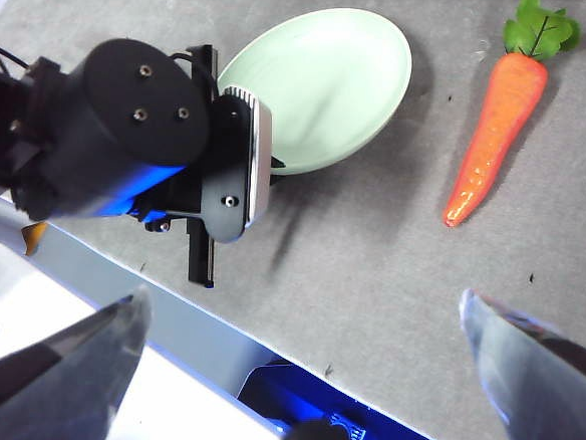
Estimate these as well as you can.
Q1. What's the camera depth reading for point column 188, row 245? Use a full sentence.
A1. Along the camera's viewing axis, point column 188, row 245 is 44.3 cm out.

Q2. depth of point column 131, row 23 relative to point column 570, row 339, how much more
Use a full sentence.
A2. Relative to point column 570, row 339, point column 131, row 23 is further back by 31.0 cm.

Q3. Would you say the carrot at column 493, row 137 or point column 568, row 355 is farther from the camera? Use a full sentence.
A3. Between the carrot at column 493, row 137 and point column 568, row 355, the one lying at greater depth is the carrot at column 493, row 137.

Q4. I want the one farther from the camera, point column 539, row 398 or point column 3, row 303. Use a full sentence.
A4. Of the two, point column 539, row 398 and point column 3, row 303, the farther is point column 3, row 303.

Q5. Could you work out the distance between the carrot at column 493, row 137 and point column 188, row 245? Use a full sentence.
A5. Going straight from the carrot at column 493, row 137 to point column 188, row 245 covers 28.7 cm.

